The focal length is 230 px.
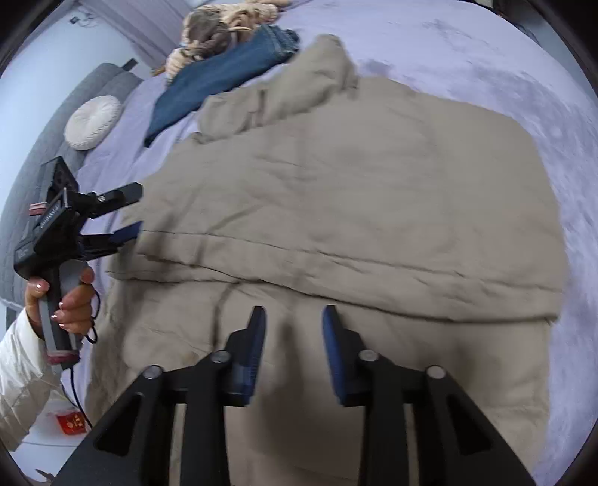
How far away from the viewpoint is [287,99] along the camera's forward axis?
182 millimetres

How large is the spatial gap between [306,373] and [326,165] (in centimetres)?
14.7

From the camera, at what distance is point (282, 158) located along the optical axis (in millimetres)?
184

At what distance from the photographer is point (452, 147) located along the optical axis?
0.126 metres

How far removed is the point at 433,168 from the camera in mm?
130

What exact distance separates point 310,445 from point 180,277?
0.581ft

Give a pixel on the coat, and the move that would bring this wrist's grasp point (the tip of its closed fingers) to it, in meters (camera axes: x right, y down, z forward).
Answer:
(355, 209), offset (0.041, -0.067, 0.018)

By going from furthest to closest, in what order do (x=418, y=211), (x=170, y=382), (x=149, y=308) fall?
(x=149, y=308), (x=418, y=211), (x=170, y=382)

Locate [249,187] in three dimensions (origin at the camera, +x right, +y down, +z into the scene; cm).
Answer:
(-3.7, -5.8, 18.7)

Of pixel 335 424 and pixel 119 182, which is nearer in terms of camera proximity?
pixel 335 424

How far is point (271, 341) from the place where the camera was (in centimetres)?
14.8

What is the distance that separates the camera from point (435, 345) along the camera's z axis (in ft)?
0.340

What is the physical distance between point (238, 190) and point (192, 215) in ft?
0.174

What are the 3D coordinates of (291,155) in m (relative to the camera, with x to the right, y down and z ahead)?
(-0.001, -0.083, 0.180)

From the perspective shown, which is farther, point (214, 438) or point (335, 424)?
point (335, 424)

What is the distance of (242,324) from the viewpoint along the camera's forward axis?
16.1 centimetres

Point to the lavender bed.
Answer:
[486,49]

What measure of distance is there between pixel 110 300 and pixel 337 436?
1.153 feet

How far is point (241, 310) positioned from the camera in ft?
0.543
